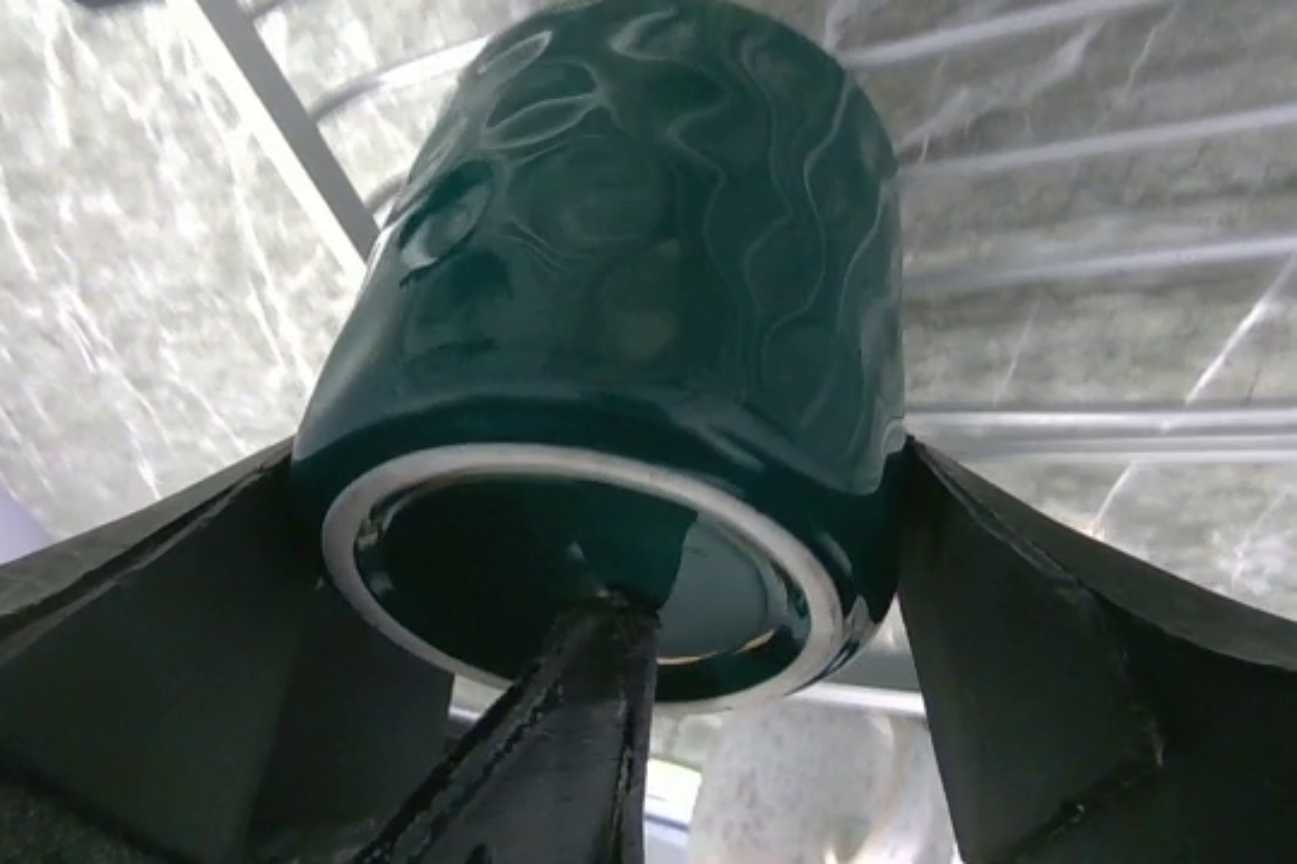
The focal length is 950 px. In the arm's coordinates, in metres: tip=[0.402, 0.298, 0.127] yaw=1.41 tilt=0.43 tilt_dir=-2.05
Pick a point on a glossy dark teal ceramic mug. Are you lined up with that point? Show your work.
Glossy dark teal ceramic mug: pixel (612, 374)
Where the gripper would land: (605, 461)
Offset right in the picture ≈ 0.012 m
Offset up in the picture ≈ 0.040 m
Picture right, in the arm's axes = (cos(yaw), sin(yaw)) = (cos(1.41), sin(1.41)) = (0.160, 0.987)
Picture up, in the arm's axes = (-sin(yaw), cos(yaw)) = (-0.987, 0.160)
Move = offset right × picture right + offset up × picture up = 0.012 × (0.160, 0.987) + 0.040 × (-0.987, 0.160) = (-0.038, 0.018) m
Goal = tip + move = (0.402, 0.298) + (-0.038, 0.018) = (0.364, 0.316) m
Distance to move = √((-0.038)² + 0.018²) = 0.042 m
Lined up (within 0.02 m)? 0.042 ≥ 0.02, so no
